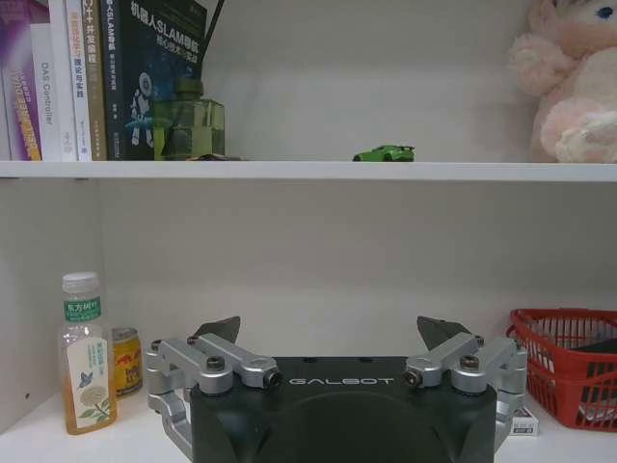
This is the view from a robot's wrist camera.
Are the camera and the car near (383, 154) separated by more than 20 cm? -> Yes
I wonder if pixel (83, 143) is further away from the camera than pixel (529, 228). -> No
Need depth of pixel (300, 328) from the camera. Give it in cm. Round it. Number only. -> 69
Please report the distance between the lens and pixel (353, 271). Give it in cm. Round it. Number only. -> 66
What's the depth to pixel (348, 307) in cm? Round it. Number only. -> 67
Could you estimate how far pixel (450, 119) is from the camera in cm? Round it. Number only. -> 62
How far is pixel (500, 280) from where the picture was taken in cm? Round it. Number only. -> 65
